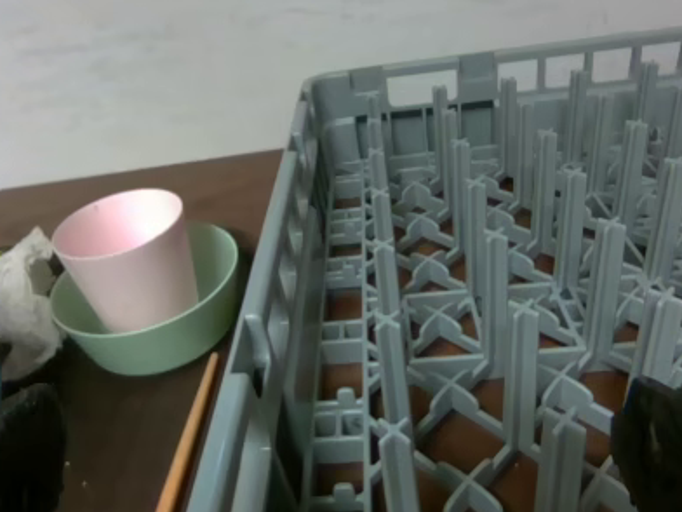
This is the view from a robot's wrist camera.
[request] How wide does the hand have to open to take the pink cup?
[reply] Approx. 0.064m
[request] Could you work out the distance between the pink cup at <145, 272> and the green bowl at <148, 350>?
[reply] Approx. 0.045m
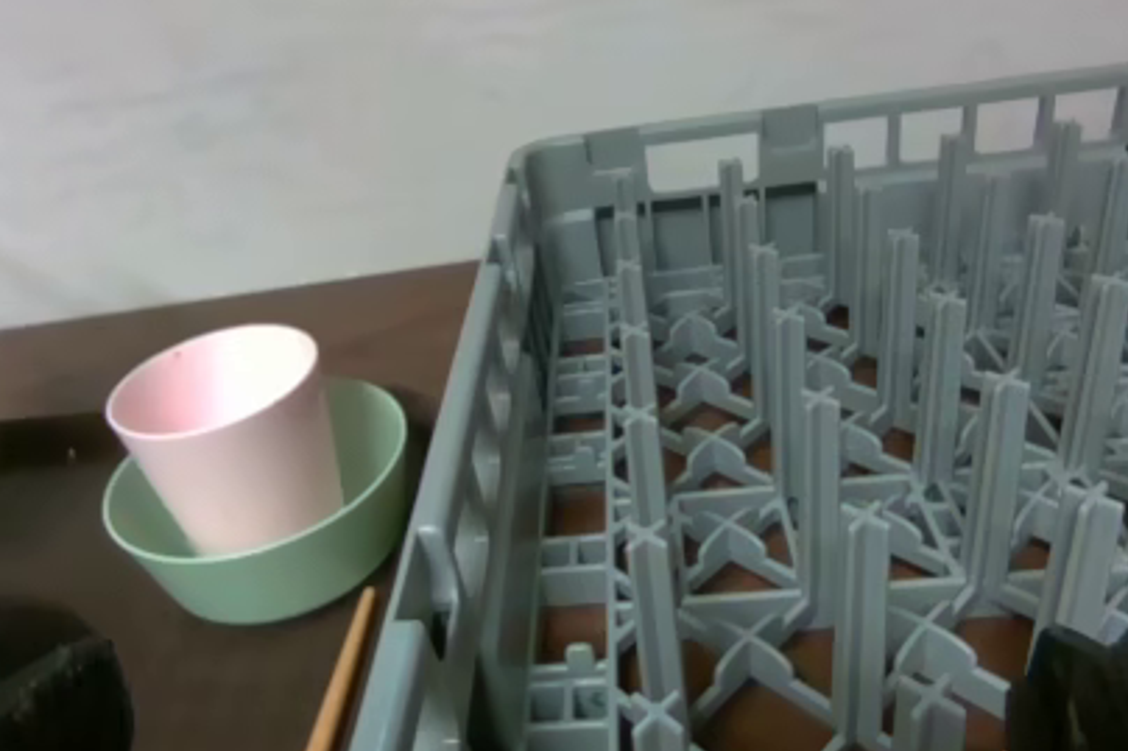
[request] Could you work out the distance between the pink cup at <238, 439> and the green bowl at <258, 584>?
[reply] Approx. 0.054m
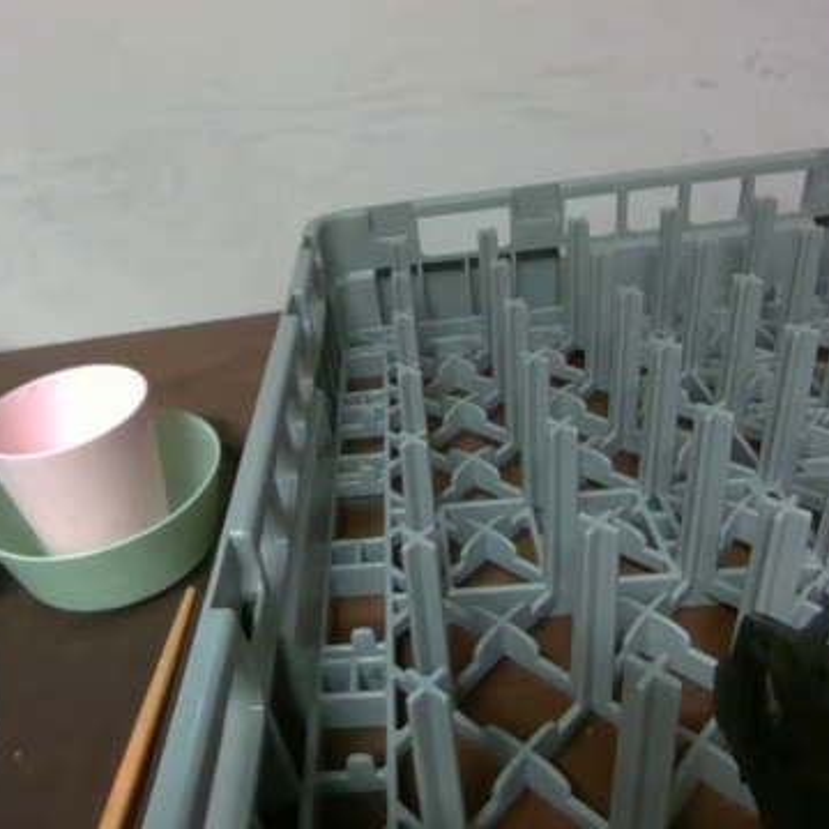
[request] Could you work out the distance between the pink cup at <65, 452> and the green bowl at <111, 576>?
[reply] Approx. 0.059m
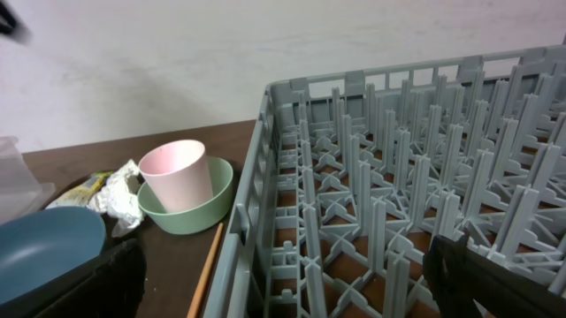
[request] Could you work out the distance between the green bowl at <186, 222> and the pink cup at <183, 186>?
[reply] Approx. 0.040m
